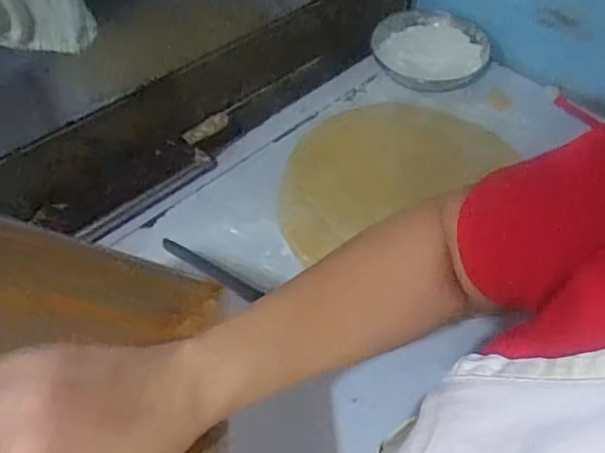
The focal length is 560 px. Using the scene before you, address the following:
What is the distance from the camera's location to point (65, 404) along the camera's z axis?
1.036 feet

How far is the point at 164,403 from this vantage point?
33.8 cm

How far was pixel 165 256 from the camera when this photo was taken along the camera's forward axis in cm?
91.6

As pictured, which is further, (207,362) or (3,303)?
(3,303)

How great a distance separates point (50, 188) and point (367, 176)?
489 mm

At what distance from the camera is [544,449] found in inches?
8.49

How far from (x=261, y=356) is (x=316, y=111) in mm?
830

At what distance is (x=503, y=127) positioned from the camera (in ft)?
3.635

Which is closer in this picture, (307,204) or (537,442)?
(537,442)

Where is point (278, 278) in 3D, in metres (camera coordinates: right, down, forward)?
(-0.035, 0.081, 0.895)

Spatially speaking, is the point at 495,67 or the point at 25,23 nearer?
the point at 25,23

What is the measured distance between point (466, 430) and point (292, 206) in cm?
69.0

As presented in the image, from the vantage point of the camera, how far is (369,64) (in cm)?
125.6

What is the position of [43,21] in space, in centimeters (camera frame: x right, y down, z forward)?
(-26.4, -21.5, 63.9)

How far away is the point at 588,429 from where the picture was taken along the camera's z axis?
0.205 m

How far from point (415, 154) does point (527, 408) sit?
845mm

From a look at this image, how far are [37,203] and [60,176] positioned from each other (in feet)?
0.159

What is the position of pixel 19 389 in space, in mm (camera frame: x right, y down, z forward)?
(-143, 84, 321)

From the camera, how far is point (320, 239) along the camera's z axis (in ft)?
2.977

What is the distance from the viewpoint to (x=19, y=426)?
30.8 cm

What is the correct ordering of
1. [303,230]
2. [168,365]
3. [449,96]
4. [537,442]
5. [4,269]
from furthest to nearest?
[449,96] > [303,230] > [4,269] > [168,365] > [537,442]

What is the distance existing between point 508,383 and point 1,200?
783 millimetres

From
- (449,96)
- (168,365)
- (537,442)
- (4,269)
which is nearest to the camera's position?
(537,442)
